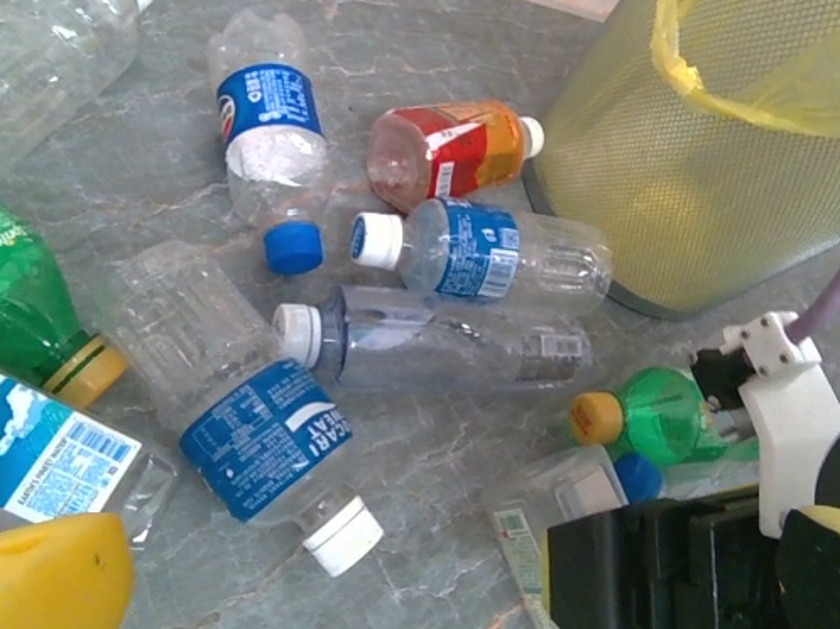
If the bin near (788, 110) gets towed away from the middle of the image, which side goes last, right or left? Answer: left
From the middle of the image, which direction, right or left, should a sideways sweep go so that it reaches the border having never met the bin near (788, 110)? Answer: left
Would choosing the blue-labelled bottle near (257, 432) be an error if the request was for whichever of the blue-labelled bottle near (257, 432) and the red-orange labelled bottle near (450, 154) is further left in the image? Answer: no
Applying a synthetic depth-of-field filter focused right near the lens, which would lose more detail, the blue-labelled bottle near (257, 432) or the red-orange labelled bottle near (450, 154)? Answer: the red-orange labelled bottle
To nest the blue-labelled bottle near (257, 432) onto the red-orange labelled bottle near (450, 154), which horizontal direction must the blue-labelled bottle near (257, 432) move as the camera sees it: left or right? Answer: right
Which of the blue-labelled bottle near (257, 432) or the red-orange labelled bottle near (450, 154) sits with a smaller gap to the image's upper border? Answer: the red-orange labelled bottle
